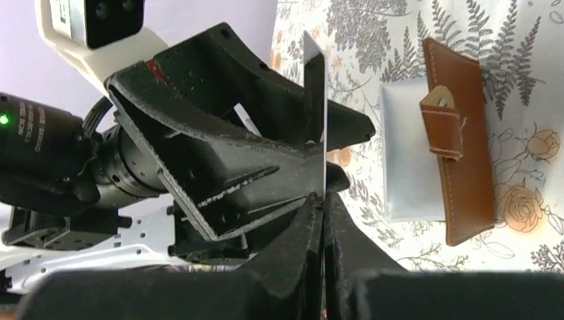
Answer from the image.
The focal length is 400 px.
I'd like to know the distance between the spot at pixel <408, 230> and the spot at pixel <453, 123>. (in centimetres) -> About 13.6 centimetres apart.
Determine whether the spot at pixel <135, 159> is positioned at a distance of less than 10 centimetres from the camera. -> No
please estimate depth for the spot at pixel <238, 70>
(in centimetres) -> Its depth is about 24.5 centimetres.
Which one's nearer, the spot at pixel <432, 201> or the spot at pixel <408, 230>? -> Closer: the spot at pixel <432, 201>
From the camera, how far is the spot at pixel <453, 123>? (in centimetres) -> Around 20.2 centimetres.
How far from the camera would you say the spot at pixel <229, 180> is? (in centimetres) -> Close to 21.1 centimetres.
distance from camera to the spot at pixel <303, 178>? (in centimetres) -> Estimated at 19.0 centimetres.
